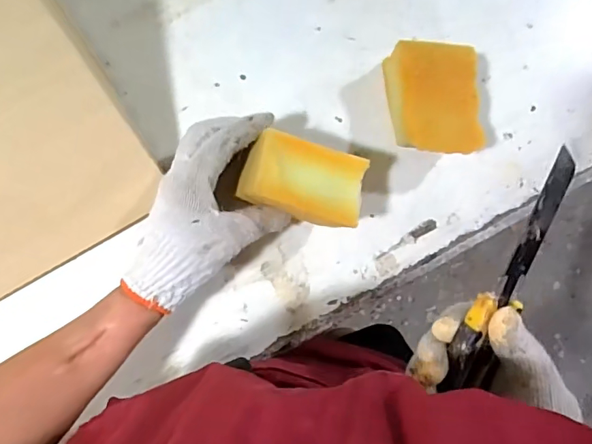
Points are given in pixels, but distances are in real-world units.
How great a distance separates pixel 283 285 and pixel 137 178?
145 mm

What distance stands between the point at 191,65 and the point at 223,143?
4.43 inches

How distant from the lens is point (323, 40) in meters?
0.430

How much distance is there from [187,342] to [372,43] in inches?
11.81

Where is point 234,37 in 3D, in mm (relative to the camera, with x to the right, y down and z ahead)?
(-53, -158, 424)

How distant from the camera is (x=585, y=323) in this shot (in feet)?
4.307

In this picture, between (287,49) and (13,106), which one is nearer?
(13,106)

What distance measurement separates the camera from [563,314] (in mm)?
1313

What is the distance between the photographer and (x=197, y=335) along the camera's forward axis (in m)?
0.406

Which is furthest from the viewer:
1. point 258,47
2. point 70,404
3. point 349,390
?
point 258,47

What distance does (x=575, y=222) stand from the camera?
1319 millimetres

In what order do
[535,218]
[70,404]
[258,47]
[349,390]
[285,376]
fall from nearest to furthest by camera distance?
[349,390] < [535,218] < [70,404] < [285,376] < [258,47]

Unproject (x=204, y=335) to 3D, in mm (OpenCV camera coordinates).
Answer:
(-75, 93, 407)

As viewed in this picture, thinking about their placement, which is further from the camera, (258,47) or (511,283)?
(258,47)

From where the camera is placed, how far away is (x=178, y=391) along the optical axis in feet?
0.808

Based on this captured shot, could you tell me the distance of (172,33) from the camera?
423 mm

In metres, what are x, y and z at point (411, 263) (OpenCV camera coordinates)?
(0.098, 0.036, 0.420)

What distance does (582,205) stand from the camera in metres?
1.319

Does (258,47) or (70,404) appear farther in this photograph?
(258,47)

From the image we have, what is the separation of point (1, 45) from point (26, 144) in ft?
0.219

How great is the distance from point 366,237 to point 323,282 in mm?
53

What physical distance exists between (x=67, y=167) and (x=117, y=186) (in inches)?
1.45

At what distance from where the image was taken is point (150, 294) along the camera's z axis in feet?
1.111
